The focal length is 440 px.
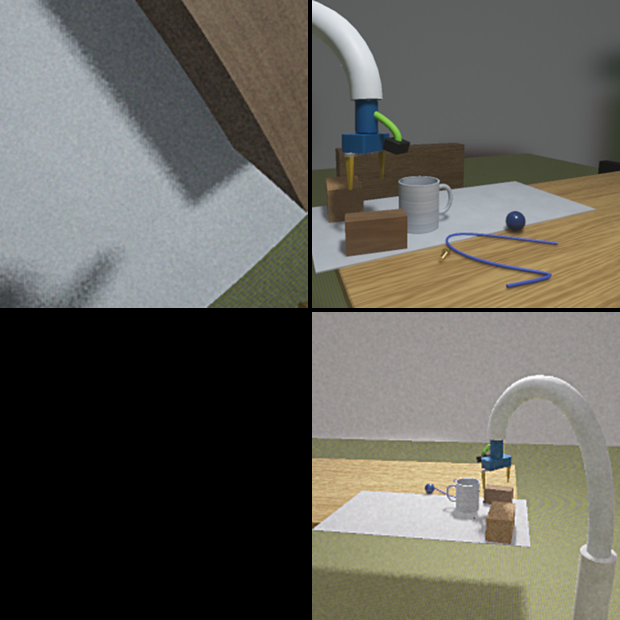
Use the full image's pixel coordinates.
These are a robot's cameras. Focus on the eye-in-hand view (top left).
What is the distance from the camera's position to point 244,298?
1.224 m

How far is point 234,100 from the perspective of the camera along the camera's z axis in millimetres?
128

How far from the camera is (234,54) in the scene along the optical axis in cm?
11.1

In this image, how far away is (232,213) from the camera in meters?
0.202

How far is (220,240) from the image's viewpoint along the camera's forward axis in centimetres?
20.6

